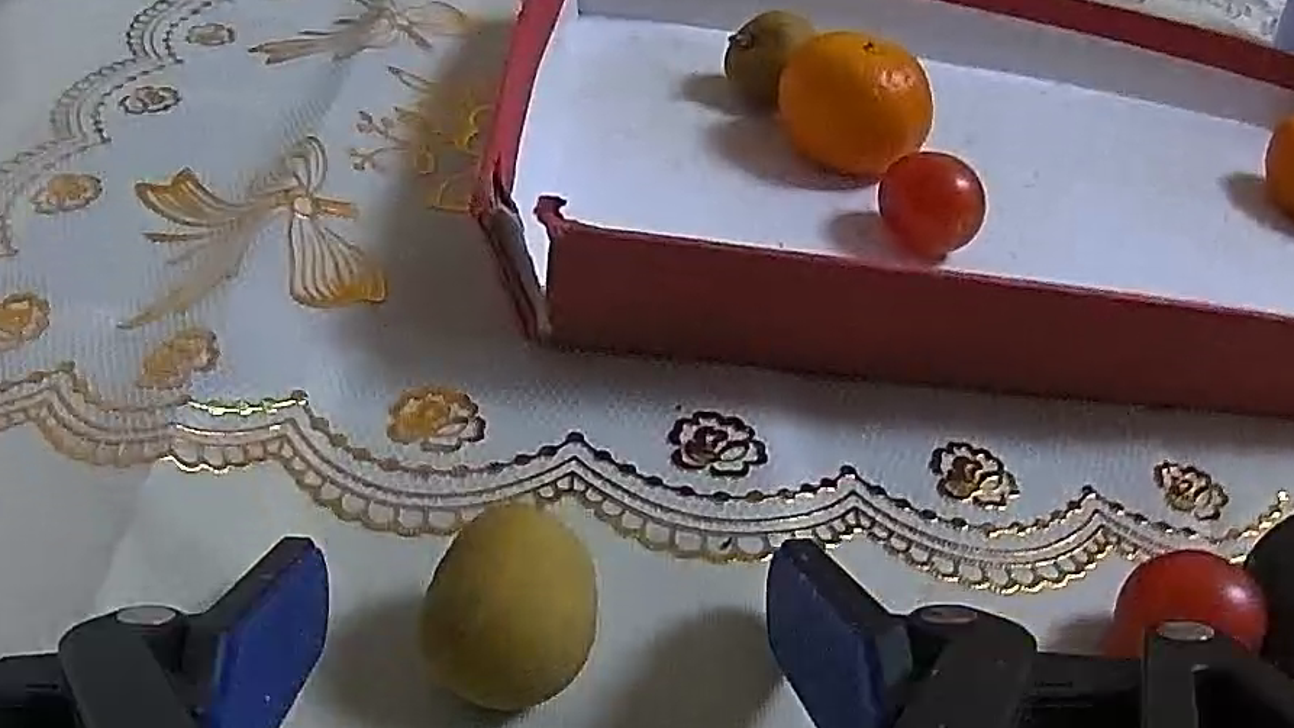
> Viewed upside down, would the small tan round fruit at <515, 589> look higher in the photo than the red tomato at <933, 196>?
Yes
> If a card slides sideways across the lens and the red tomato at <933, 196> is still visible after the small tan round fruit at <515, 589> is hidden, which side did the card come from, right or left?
Left
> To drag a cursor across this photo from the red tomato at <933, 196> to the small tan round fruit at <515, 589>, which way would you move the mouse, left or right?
Left
